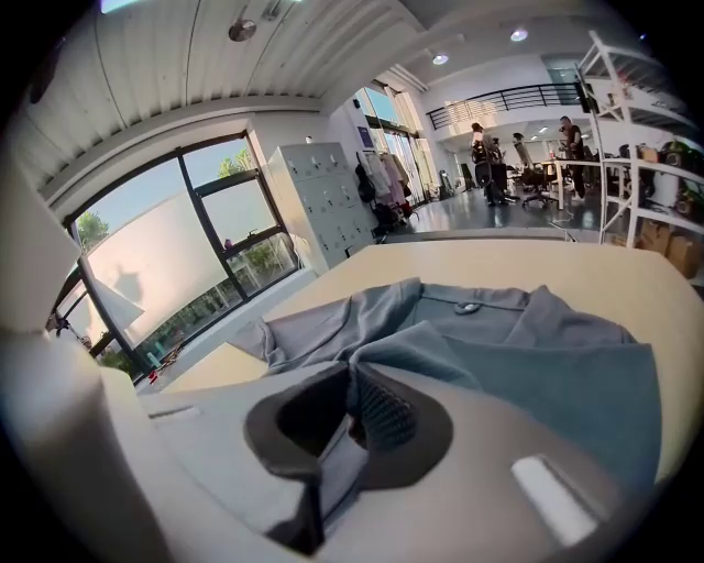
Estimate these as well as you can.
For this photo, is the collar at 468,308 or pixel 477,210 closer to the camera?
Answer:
The collar at 468,308.
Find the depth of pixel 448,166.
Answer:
16ft.
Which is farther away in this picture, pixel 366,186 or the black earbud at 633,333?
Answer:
I don't see the black earbud anywhere in the frame.
